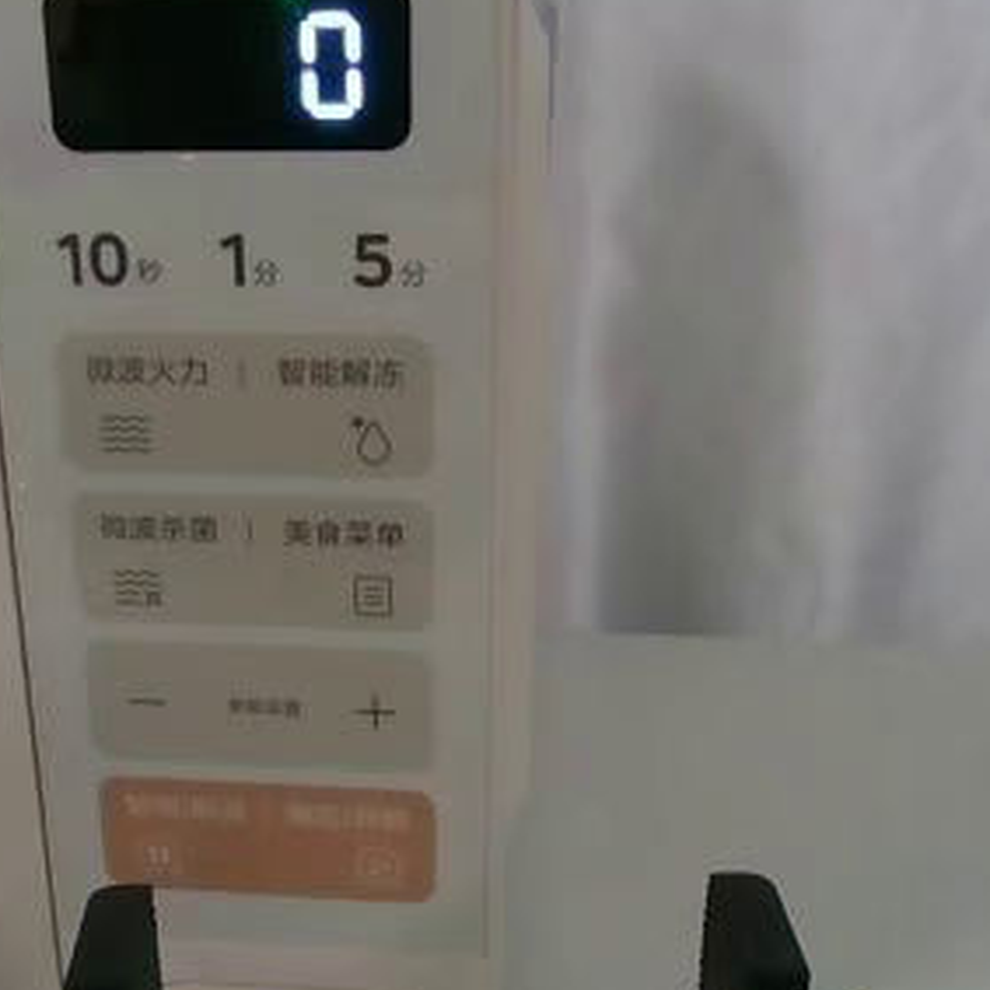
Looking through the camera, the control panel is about 8.5 inches away.
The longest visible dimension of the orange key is 2.3 inches.
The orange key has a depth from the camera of 9.5 inches.
